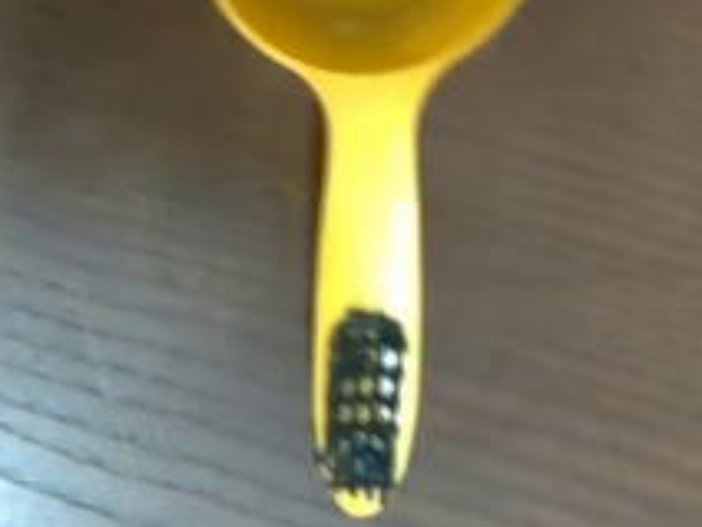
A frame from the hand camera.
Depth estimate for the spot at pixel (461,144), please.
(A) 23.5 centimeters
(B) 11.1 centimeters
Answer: (A) 23.5 centimeters
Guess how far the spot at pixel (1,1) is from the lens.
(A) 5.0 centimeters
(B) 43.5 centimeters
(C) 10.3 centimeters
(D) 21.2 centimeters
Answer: (D) 21.2 centimeters
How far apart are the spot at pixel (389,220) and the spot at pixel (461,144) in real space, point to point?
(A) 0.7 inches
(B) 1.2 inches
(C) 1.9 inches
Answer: (B) 1.2 inches
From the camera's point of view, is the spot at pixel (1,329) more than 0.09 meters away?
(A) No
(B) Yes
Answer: (B) Yes
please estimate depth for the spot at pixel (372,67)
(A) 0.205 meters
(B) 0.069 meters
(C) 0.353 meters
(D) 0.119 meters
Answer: (A) 0.205 meters
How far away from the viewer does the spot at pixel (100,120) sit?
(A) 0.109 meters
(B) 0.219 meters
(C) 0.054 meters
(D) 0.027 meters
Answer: (B) 0.219 meters
